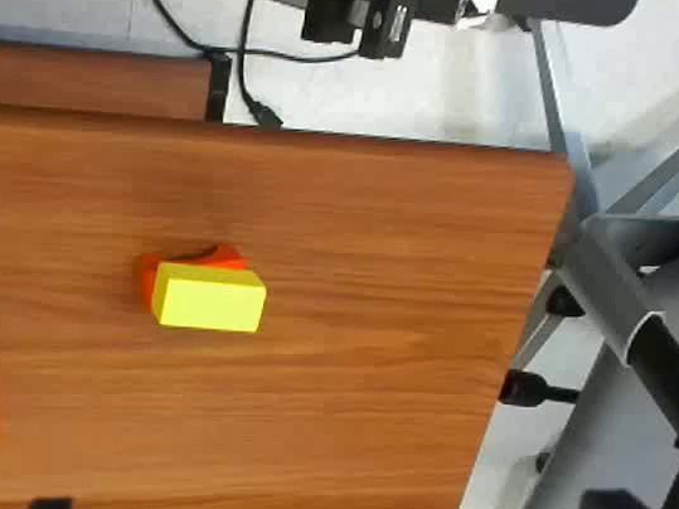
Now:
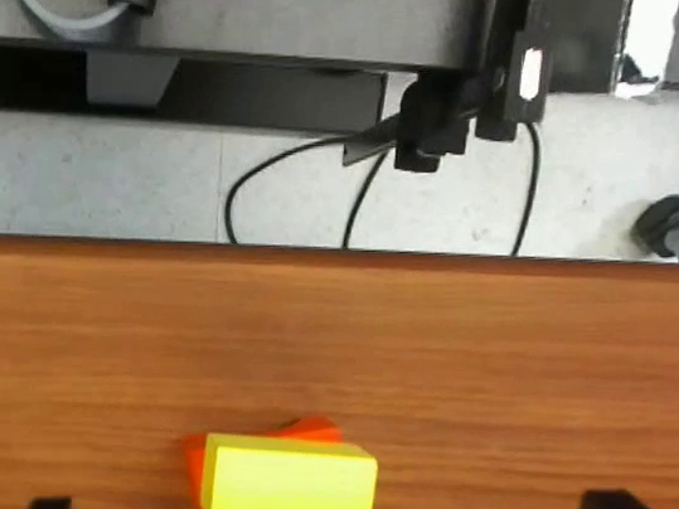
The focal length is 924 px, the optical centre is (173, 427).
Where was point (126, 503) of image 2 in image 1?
[97, 297]
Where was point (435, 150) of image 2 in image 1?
[330, 35]
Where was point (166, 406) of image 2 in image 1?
[129, 235]
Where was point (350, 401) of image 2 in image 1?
[251, 235]
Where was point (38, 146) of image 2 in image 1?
out of view
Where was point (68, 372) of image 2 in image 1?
[63, 210]
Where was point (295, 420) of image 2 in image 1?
[214, 246]
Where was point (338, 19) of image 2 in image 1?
out of view
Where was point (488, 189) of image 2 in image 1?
out of view
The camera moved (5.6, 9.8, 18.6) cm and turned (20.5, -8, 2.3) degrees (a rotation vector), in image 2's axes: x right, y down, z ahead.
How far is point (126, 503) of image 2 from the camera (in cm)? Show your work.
Match in image 1: (97, 297)
Lens distortion: small
With the camera's turn undone = (97, 297) rotated by (-20.5, 8, -2.3) degrees = (229, 633)
Parallax in y = 633 - 503 = 130 px
Pixels from centre = 633 - 427 = 206 px
Depth = (focal length * move down - pixels from centre * move ahead) / parallax = (924 * 9.8 - 206 * 18.6) / 130 = (9055.2 - 3831.6) / 130 = 5223.6 / 130 = 40.2 cm
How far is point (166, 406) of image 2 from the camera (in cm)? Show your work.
Match in image 1: (129, 235)
Lens distortion: small
With the camera's turn undone = (129, 235) rotated by (-20.5, 8, -2.3) degrees = (259, 569)
Parallax in y = 569 - 406 = 163 px
Pixels from centre = 569 - 427 = 142 px
Depth = (focal length * move down - pixels from centre * move ahead) / parallax = (924 * 9.8 - 142 * 18.6) / 163 = (9055.2 - 2641.2) / 163 = 6414 / 163 = 39.3 cm
